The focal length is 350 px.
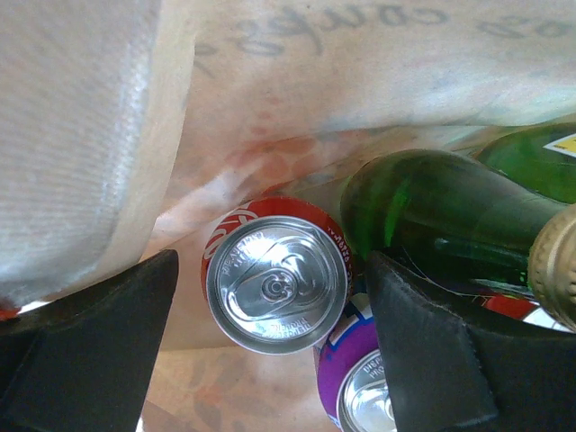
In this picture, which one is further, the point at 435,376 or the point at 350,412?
the point at 350,412

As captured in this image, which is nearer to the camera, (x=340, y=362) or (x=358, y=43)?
(x=358, y=43)

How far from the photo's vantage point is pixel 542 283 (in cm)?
7.0

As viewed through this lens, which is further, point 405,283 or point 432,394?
point 405,283

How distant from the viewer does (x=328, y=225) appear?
12.8 cm

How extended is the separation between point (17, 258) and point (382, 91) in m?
0.103

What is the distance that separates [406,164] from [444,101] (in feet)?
0.097

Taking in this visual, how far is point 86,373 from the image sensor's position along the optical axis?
82 mm

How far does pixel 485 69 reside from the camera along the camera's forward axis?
99mm

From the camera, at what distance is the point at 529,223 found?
0.079 meters

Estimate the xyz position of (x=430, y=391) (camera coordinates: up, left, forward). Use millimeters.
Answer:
(-43, -35, 84)

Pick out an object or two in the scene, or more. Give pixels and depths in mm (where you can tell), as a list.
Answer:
- red can (274, 274): 126 mm
- green glass bottle (432, 217)
- purple can (364, 396): 131 mm

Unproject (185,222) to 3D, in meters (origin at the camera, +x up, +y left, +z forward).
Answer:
(-0.005, 0.056, 0.199)

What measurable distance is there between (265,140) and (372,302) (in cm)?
7.7

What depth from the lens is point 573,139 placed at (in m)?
0.135

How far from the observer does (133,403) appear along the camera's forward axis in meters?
0.108

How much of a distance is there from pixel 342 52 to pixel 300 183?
9.7cm

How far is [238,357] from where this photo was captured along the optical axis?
24.3 centimetres
